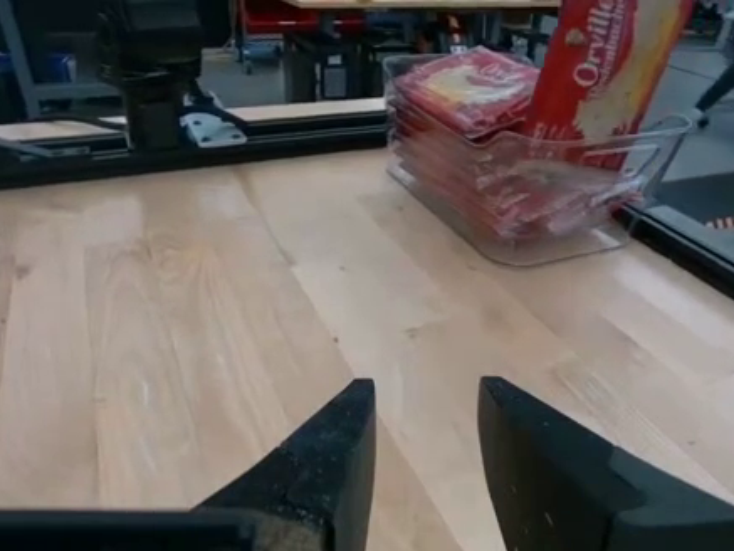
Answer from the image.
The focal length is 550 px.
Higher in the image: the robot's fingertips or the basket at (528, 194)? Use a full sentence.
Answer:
In the image, the basket at (528, 194) appears higher than the robot's fingertips.
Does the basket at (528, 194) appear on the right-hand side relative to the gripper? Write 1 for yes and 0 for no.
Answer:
1
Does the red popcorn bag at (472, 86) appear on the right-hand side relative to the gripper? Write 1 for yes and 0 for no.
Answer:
1
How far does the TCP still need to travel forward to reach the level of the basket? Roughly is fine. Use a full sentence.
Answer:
Along the tool axis, the basket sits beyond the tool tip by 13 in.
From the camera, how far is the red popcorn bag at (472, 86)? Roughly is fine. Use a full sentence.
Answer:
The red popcorn bag at (472, 86) appears at a camera distance of 16 in.
